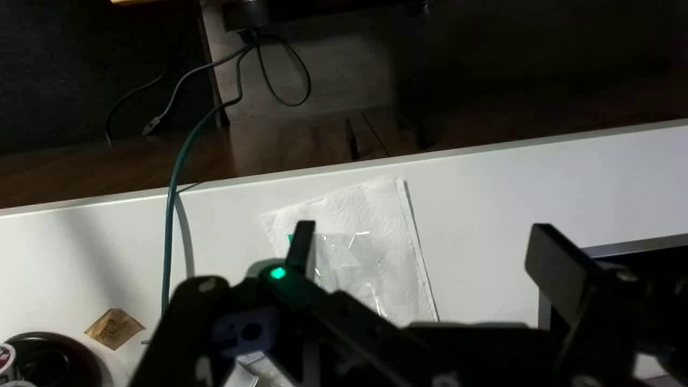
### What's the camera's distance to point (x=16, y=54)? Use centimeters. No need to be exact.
It's roughly 123 cm from the lens.

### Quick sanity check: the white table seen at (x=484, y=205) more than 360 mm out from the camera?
Yes.

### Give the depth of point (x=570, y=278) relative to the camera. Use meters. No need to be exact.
0.13 m or so.

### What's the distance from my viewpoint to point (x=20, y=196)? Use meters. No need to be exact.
Estimated at 0.59 m.

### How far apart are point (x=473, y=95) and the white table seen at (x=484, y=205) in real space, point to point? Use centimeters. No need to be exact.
Roughly 93 cm in a straight line.

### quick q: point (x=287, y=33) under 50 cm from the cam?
No.

